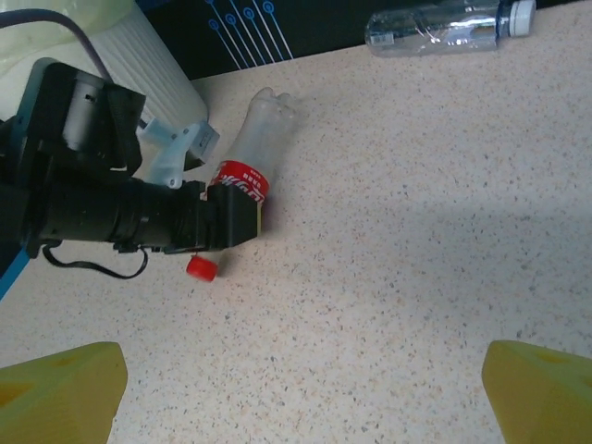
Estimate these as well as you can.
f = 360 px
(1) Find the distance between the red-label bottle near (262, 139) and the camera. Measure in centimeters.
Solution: I'd say 43.9 centimetres.
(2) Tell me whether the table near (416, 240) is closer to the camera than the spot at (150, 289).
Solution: yes
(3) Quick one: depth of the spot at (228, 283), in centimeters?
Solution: It's about 39.0 centimetres away.
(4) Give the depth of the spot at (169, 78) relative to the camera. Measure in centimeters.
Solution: Approximately 51.4 centimetres.
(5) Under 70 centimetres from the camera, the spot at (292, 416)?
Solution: yes
